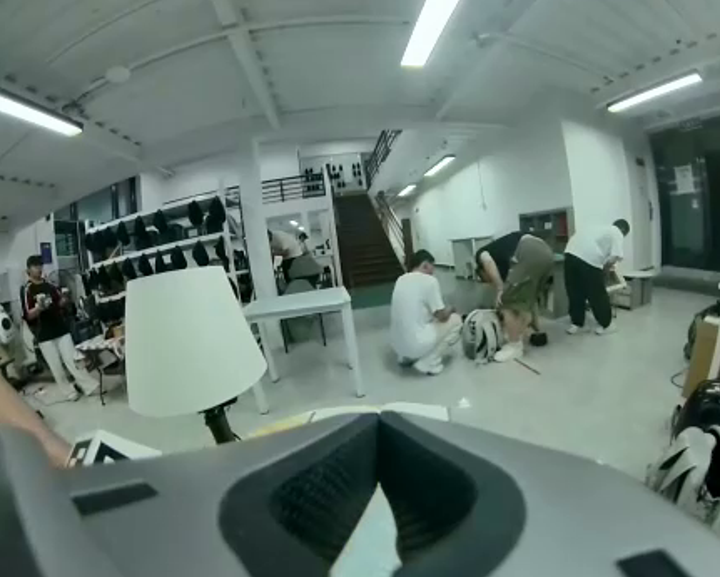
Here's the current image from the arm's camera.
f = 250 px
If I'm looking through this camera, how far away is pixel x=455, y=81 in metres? 2.22 m
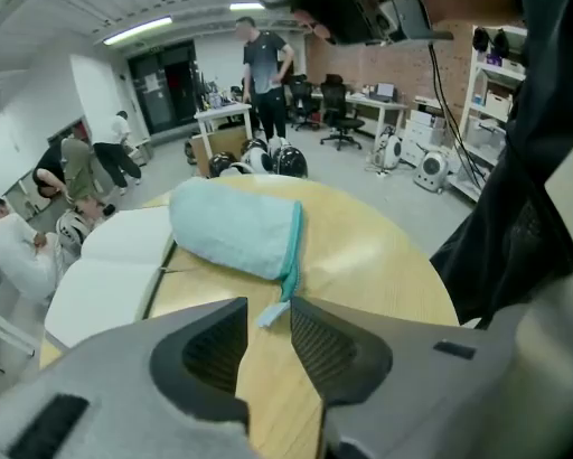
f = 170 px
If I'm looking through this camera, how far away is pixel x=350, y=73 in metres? 2.76 m
